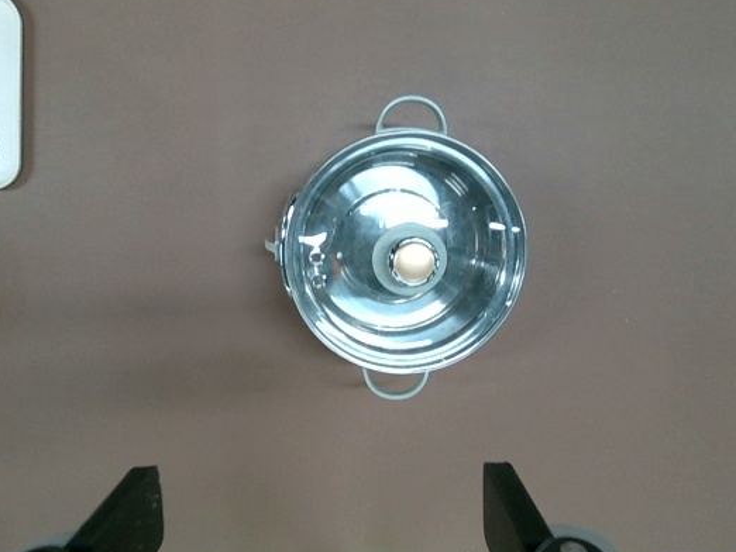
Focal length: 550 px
Question: Find the distance between pixel (685, 37) and the camera. Answer in a sentence.
Answer: That's 66.0cm.

Question: Find the distance between pixel (281, 113) and the camera. Answer in a sentence.
Answer: That's 64.0cm.

Question: Find the distance between the pot at (405, 268) and the camera. Answer in a sentence.
Answer: That's 48.9cm.

Question: Find the distance between pixel (605, 334) and the camera. Answer in a sentence.
Answer: That's 70.5cm.

Question: Find the distance between pixel (399, 275) and the camera. Answer in a sentence.
Answer: That's 49.2cm.

Question: Find the distance between pixel (260, 228) and the camera. Answer in a sentence.
Answer: That's 65.7cm.

